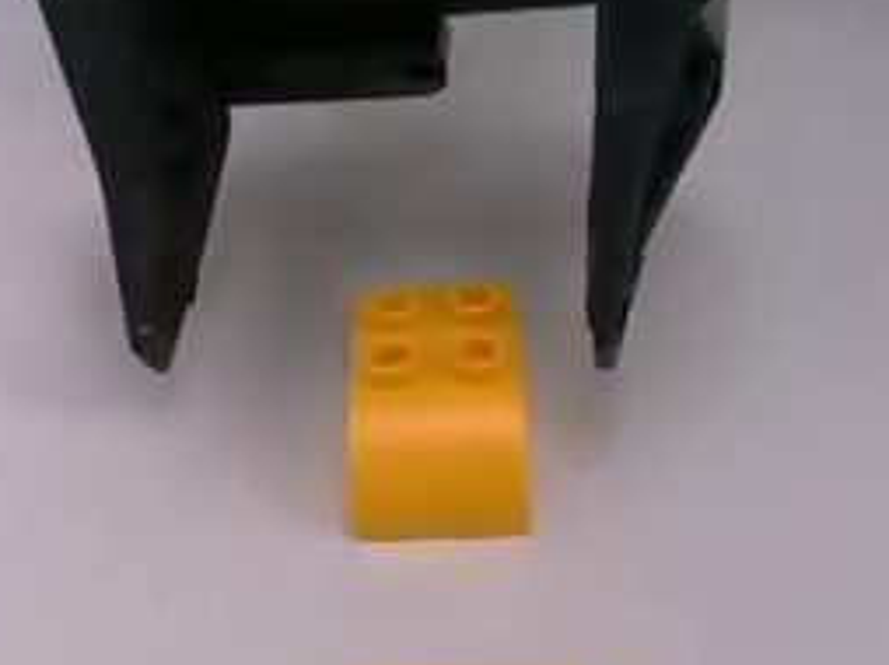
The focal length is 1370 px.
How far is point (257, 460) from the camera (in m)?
0.267
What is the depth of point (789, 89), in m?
0.339
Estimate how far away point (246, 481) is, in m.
0.263
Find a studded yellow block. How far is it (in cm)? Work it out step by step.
Location: (439, 372)
Edge pixels: (348, 411), (526, 411)
Size in pixels = 526 - 348 = 178 px
True size ≈ 3.1 cm
Depth = focal length * true size / size in pixels = 1370 * 3.1 / 178 = 23.9 cm
